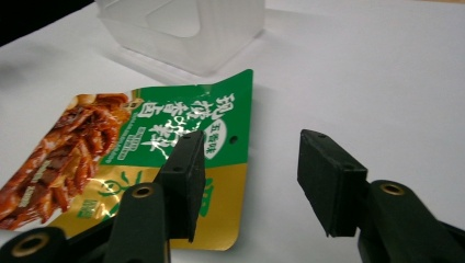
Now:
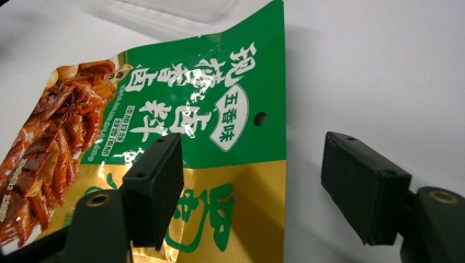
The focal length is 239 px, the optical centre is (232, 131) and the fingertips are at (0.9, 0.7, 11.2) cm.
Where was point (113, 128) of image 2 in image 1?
[127, 141]
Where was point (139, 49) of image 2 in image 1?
[150, 89]
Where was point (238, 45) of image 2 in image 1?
[222, 94]
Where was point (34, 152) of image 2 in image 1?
[58, 156]
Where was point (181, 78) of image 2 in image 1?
[181, 111]
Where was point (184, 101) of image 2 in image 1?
[182, 126]
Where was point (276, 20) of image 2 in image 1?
[248, 81]
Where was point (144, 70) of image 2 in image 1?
[153, 104]
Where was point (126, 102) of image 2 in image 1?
[138, 124]
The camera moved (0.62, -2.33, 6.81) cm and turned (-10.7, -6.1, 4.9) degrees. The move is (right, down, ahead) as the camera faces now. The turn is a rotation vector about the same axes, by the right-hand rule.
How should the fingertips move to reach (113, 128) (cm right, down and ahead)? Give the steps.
Match in image 1: (127, 141)
Lens distortion: small
With the camera's turn undone = (127, 141) rotated by (10.7, 6.1, -4.9) degrees = (155, 104)
Disparity in x = 155 - 113 = 42 px
Pixels from centre = 155 - 232 = -77 px
Depth = (focal length * move right - pixels from centre * move ahead) / disparity = (239 * 0.62 - (-77) * 6.81) / 42 = (148.18 - (-524.37)) / 42 = 672.55 / 42 = 16.0 cm
Right of the camera = (x - centre x) * depth / focal length = (113 - 232) * 16.0 / 239 = -8.0 cm
Down from the camera = (y - centre y) * depth / focal length = (128 - 131) * 16.0 / 239 = -0.2 cm
From the fingertips = (right, down, depth) - fingertips = (-8.0, -0.2, 16.0) - (0.9, 0.7, 11.2) = (-8.9, -0.9, 4.8) cm
Between the fingers? no
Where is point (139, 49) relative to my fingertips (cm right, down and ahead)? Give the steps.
Match in image 1: (150, 89)
Lens distortion: small
With the camera's turn undone = (150, 89) rotated by (10.7, 6.1, -4.9) degrees = (169, 49)
Disparity in x = 169 - 139 = 30 px
Pixels from centre = 169 - 232 = -63 px
Depth = (focal length * move right - pixels from centre * move ahead) / disparity = (239 * 0.62 - (-63) * 6.81) / 30 = (148.18 - (-429.03)) / 30 = 577.21 / 30 = 19.2 cm
Right of the camera = (x - centre x) * depth / focal length = (139 - 232) * 19.2 / 239 = -7.5 cm
Down from the camera = (y - centre y) * depth / focal length = (49 - 131) * 19.2 / 239 = -6.6 cm
From the fingertips = (right, down, depth) - fingertips = (-7.5, -6.6, 19.2) - (0.9, 0.7, 11.2) = (-8.4, -7.3, 8.0) cm
Between the fingers? no
